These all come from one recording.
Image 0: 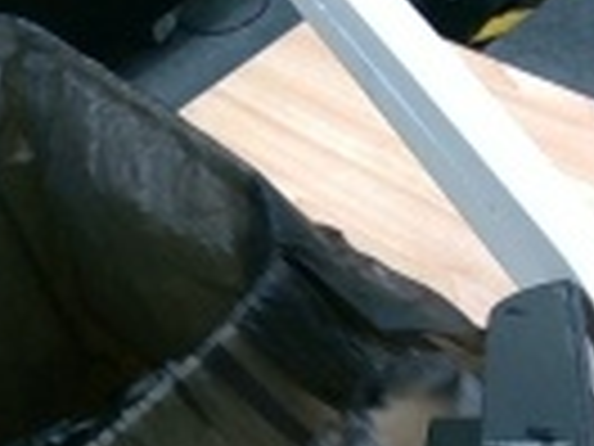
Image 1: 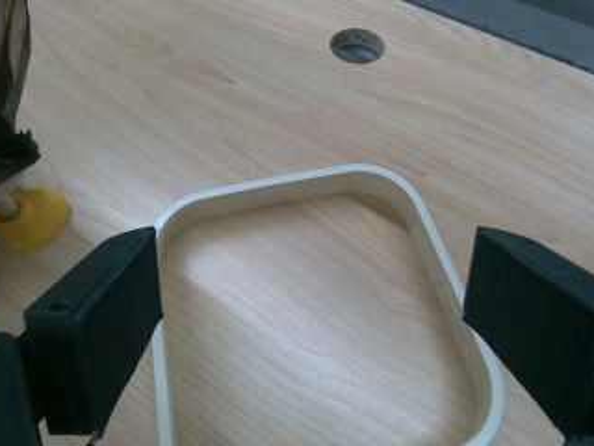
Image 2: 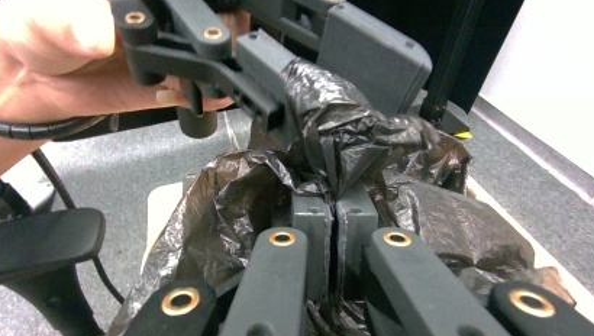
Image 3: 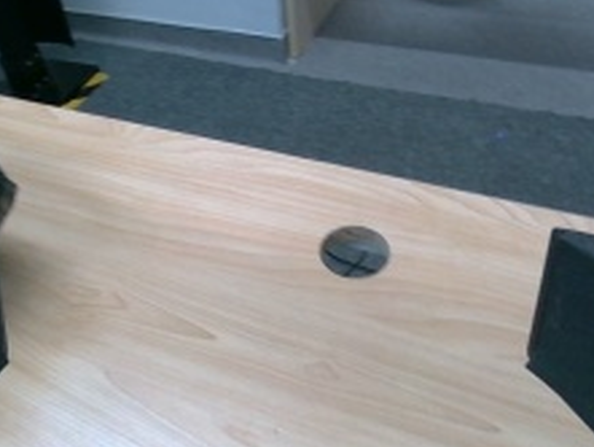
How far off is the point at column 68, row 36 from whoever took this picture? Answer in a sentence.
The distance between the lens and the point at column 68, row 36 is 63.2 inches.
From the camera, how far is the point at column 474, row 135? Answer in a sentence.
The point at column 474, row 135 has a depth from the camera of 56.5 inches.
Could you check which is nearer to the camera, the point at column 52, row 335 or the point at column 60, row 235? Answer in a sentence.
Comparing how far the point at column 52, row 335 and the point at column 60, row 235 are from the camera, the nearer is the point at column 52, row 335.
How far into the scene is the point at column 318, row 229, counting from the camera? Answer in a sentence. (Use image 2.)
Relative to the camera, the point at column 318, row 229 sits at a depth of 3.2 inches.
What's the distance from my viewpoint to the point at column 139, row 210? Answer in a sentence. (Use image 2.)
The distance between the lens and the point at column 139, row 210 is 52.9 inches.
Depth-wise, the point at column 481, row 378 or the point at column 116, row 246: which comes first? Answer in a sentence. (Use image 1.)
Between the point at column 481, row 378 and the point at column 116, row 246, the one that comes first in depth is the point at column 116, row 246.
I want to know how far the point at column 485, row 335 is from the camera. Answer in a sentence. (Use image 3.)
The z-distance from the camera to the point at column 485, row 335 is 15.1 inches.
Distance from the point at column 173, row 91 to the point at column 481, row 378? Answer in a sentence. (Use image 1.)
Measured point to point, the point at column 481, row 378 and the point at column 173, row 91 are 12.0 inches apart.
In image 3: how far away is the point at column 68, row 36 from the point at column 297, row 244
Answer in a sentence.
From the point at column 297, row 244 to the point at column 68, row 36 it is 57.1 inches.
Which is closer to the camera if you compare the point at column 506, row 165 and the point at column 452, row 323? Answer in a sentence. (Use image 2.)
Comparing how far the point at column 506, row 165 and the point at column 452, row 323 are from the camera, the nearer is the point at column 452, row 323.
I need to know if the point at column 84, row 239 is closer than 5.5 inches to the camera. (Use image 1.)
No
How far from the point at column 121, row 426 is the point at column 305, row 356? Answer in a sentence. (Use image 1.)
A string stretched from the point at column 305, row 356 to the point at column 121, row 426 would measure 4.3 inches.
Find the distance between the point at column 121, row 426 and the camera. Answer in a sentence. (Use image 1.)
The camera is separated from the point at column 121, row 426 by 8.5 inches.
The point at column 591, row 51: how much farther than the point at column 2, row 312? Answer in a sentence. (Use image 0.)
The depth of the point at column 591, row 51 exceeds that of the point at column 2, row 312 by 53.6 inches.
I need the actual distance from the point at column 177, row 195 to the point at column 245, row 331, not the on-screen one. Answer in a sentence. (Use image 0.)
A straight line from the point at column 177, row 195 to the point at column 245, row 331 would be 2.3 inches long.
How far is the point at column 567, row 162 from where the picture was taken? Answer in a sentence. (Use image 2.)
The distance from the camera to the point at column 567, row 162 is 55.8 inches.
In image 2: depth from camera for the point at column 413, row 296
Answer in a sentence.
The range from the camera to the point at column 413, row 296 is 2.2 inches.
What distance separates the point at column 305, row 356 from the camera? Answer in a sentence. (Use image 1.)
The image puts the point at column 305, row 356 at a depth of 9.3 inches.
